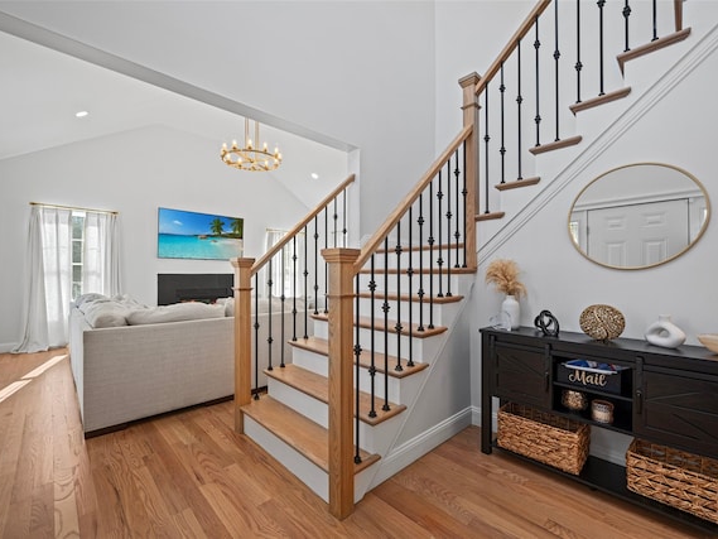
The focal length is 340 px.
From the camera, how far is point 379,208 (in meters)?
3.21

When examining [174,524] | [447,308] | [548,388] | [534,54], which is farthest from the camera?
[534,54]

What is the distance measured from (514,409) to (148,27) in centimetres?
321

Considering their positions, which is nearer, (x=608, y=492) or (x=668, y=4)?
(x=608, y=492)

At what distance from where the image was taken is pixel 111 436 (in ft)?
7.65

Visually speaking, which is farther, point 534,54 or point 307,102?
point 534,54

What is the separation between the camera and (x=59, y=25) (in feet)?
5.48

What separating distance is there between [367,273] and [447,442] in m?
1.41

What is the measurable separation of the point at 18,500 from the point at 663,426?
10.2 ft

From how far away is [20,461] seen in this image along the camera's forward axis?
198 cm

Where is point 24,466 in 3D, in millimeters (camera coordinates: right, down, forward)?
(-1965, 1155, 1930)

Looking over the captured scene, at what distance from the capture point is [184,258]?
636 centimetres

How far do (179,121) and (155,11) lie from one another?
14.6 feet

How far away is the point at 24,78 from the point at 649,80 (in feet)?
15.2

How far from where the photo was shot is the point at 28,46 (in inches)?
95.5

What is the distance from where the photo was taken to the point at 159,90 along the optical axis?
4369 mm

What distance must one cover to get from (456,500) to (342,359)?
921 millimetres

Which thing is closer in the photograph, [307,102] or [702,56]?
[702,56]

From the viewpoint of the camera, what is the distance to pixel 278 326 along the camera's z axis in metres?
3.24

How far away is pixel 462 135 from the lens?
252 cm

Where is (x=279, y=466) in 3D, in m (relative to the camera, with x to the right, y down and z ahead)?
(-0.47, 1.16, 2.00)

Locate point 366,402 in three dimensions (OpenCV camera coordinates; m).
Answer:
(0.04, 0.77, 2.00)

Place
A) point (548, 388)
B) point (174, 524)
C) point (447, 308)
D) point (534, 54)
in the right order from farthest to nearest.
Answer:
1. point (534, 54)
2. point (447, 308)
3. point (548, 388)
4. point (174, 524)
